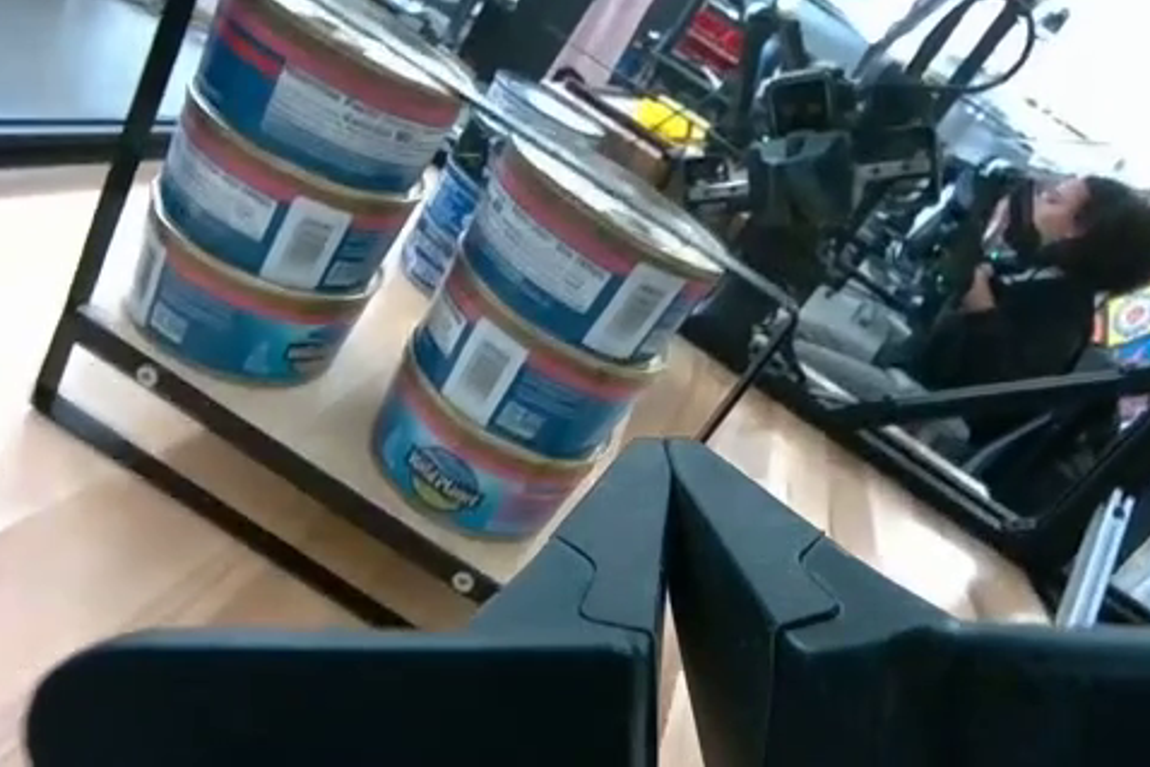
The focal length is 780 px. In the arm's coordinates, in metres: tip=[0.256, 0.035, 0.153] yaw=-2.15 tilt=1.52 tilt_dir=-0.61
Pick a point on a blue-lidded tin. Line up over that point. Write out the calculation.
Blue-lidded tin: at (261, 333)
Where the gripper would land: below the image
Error right in the image ≈ -0.086 m
Error up in the image ≈ 0.140 m
Image right, in the arm's axes = (cos(yaw), sin(yaw)) = (cos(-2.15), sin(-2.15)) = (-0.547, -0.837)
Image up, in the arm's axes = (-sin(yaw), cos(yaw)) = (0.837, -0.547)
Move = error right × image right + error up × image up = -0.086 × (-0.547, -0.837) + 0.140 × (0.837, -0.547) = (0.164, -0.005) m
Goal = tip + move = (0.256, 0.035) + (0.164, -0.005) = (0.420, 0.030) m
Length of the move = √(0.164² + (-0.005)²) = 0.164 m
Lined up already (within 0.02 m)? 0.164 ≥ 0.02, so no
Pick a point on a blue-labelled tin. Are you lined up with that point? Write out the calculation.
Blue-labelled tin: at (292, 227)
Where the gripper would land: below the image
Error right in the image ≈ -0.090 m
Error up in the image ≈ 0.141 m
Image right, in the arm's axes = (cos(yaw), sin(yaw)) = (cos(-2.15), sin(-2.15)) = (-0.547, -0.837)
Image up, in the arm's axes = (-sin(yaw), cos(yaw)) = (0.837, -0.547)
Move = error right × image right + error up × image up = -0.090 × (-0.547, -0.837) + 0.141 × (0.837, -0.547) = (0.167, -0.002) m
Goal = tip + move = (0.256, 0.035) + (0.167, -0.002) = (0.423, 0.033) m
Length of the move = √(0.167² + (-0.002)²) = 0.167 m
Lined up (within 0.02 m)? 0.167 ≥ 0.02, so no
